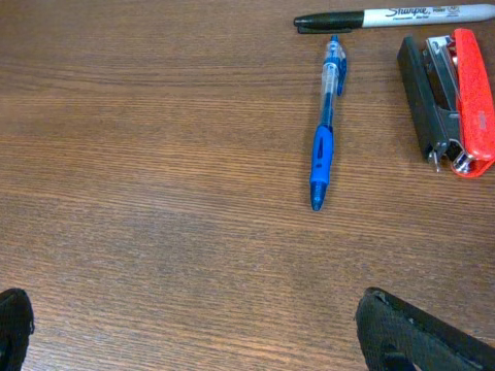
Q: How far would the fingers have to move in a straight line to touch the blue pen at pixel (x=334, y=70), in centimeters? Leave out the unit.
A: 20.3
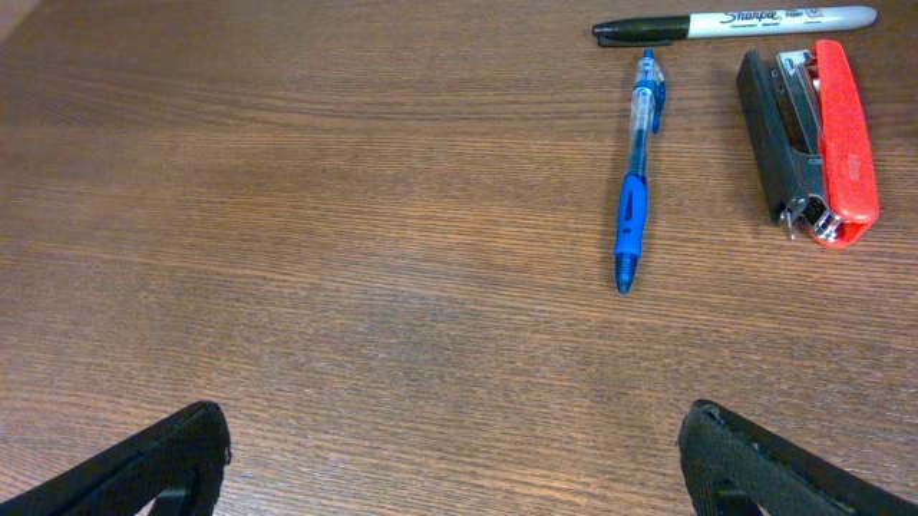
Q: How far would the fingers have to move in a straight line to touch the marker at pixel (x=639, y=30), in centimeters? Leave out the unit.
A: 24.9
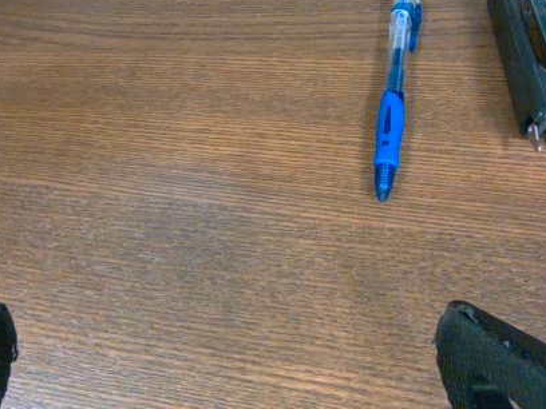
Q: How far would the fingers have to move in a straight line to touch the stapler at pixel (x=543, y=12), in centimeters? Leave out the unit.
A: 21.8
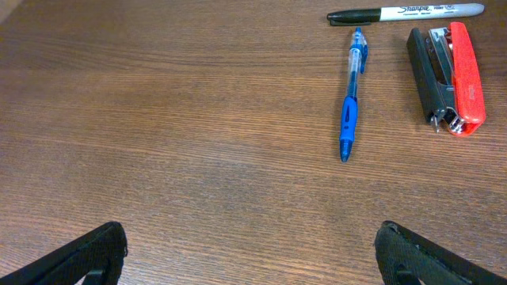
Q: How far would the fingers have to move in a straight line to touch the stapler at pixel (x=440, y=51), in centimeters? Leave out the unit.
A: 21.6
